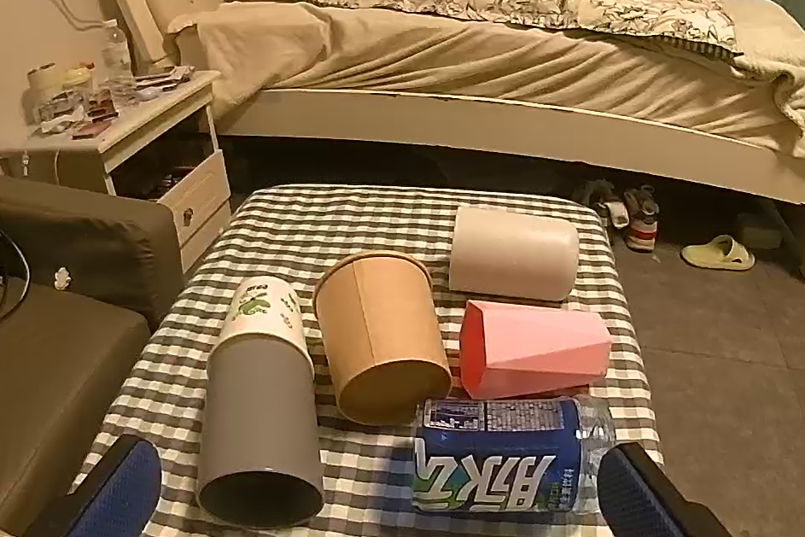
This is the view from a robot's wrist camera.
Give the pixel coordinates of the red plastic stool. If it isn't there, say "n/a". n/a
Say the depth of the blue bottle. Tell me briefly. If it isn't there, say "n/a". 25.4 centimeters from the camera.
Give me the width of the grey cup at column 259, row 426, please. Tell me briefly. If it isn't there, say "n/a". roughly 6.4 centimeters
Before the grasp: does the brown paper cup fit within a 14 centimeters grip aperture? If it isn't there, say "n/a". yes
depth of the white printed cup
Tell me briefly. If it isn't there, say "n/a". Looks like 34.7 centimeters.
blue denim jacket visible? no
